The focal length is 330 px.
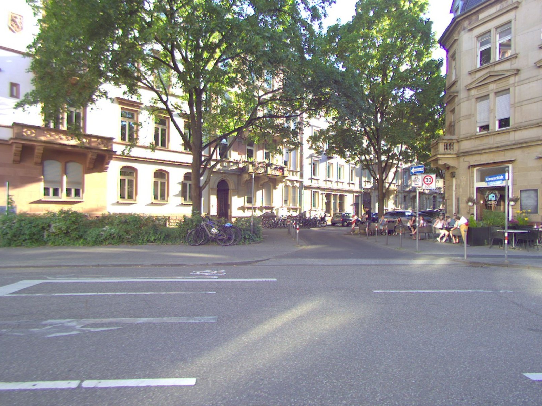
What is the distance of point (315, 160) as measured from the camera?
124 ft

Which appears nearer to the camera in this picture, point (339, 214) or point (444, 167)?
point (444, 167)

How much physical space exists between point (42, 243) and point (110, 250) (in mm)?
3519

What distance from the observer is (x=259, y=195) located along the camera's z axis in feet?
103

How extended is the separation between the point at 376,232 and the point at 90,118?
19366 mm

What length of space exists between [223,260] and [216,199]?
18.5 metres

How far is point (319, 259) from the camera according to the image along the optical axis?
35.2 feet

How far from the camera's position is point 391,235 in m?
19.3

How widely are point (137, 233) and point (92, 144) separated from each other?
9659 millimetres

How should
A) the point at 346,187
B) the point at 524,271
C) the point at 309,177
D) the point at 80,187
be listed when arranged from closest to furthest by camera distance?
the point at 524,271
the point at 80,187
the point at 309,177
the point at 346,187

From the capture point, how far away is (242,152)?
29858 millimetres

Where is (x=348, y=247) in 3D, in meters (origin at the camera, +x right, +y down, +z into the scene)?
(3.07, 1.73, 13.41)

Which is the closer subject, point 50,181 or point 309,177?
point 50,181

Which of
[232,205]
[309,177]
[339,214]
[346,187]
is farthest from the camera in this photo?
[346,187]

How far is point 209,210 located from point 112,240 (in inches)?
559

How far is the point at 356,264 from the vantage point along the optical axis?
392 inches

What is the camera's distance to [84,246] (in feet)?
39.2

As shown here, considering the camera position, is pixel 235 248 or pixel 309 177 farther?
pixel 309 177

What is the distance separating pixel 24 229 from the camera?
40.0 feet

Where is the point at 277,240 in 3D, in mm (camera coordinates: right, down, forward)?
(313, 1642, 15050)

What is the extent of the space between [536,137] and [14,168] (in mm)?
26891

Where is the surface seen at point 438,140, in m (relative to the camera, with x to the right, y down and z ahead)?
(10.16, -3.66, 20.65)

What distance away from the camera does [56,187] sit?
64.4 ft
